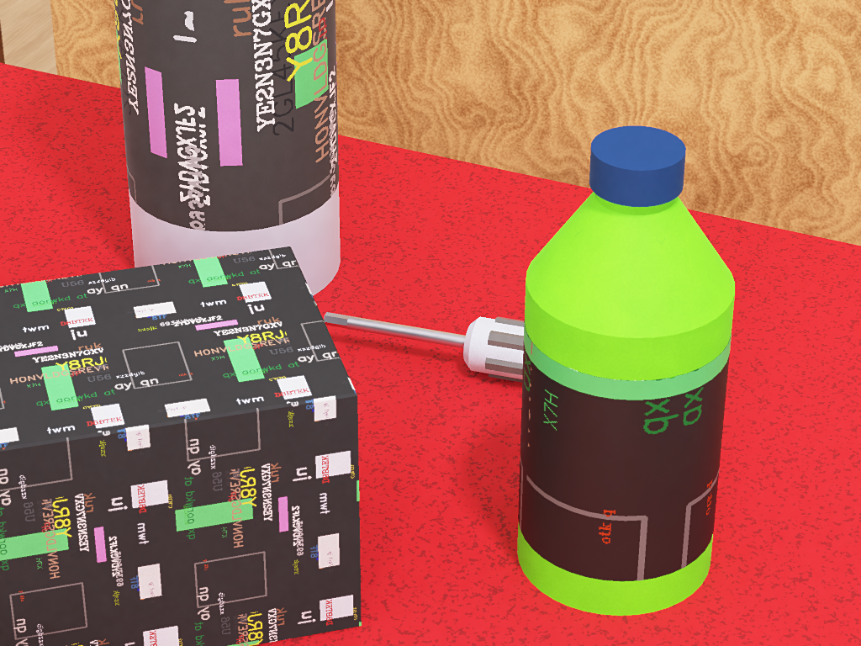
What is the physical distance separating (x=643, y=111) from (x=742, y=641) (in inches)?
19.84

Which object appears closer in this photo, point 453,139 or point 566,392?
point 566,392

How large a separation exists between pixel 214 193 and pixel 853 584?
0.296 meters

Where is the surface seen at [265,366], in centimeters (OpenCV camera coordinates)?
(-5.3, 1.4, 72.6)

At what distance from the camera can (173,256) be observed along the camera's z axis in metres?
0.923

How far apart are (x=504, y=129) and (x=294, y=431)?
1.855 feet

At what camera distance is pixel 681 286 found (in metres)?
0.713

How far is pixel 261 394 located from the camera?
712 mm

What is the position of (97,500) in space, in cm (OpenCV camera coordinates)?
(-10.4, 5.6, 70.7)

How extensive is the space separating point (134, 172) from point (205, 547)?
0.238 metres

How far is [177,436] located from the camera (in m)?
0.703

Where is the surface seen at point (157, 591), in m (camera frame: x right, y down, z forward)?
(-0.089, 0.087, 0.733)

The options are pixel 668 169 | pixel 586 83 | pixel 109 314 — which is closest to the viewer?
pixel 668 169

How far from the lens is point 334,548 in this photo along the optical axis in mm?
744

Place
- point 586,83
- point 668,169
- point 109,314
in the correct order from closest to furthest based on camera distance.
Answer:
point 668,169 → point 109,314 → point 586,83

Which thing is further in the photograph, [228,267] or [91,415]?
[228,267]

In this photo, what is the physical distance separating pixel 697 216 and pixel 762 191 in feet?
0.708

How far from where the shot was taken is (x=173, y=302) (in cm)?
75.8

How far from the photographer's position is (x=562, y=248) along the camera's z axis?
72.5 centimetres

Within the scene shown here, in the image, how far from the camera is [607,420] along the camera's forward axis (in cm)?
72.8

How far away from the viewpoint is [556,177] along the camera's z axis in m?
1.257

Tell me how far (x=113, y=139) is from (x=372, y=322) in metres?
0.221
